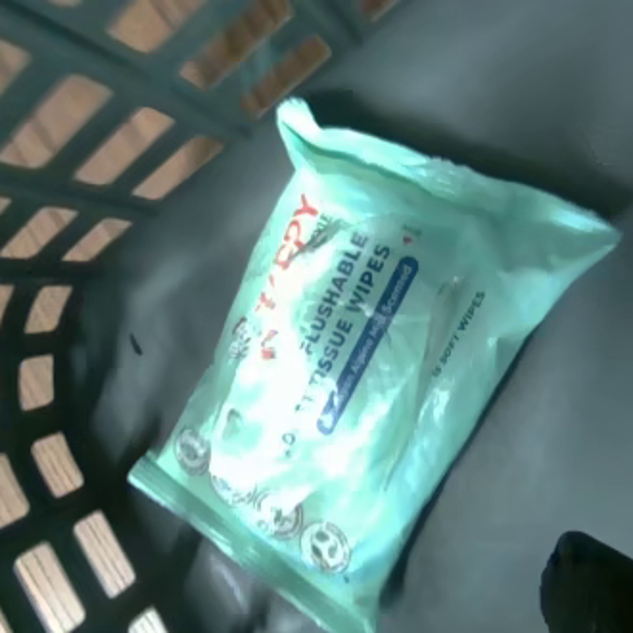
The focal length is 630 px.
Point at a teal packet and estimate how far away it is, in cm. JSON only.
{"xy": [417, 261], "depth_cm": 13.9}
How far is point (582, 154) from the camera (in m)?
0.147
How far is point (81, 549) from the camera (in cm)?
19.1
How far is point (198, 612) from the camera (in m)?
0.205
